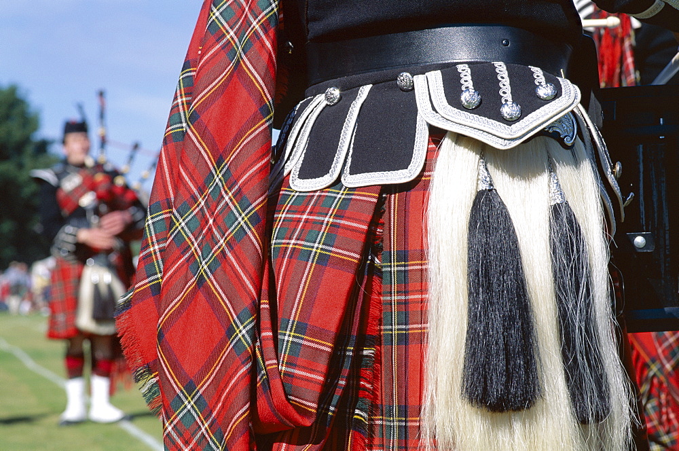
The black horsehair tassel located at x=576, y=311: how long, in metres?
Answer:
0.292 metres
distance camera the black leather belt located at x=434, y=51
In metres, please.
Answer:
1.367 metres
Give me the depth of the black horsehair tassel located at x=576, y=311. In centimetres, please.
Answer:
126.9 centimetres
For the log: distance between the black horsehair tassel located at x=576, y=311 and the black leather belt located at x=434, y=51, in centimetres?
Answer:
36.6 centimetres
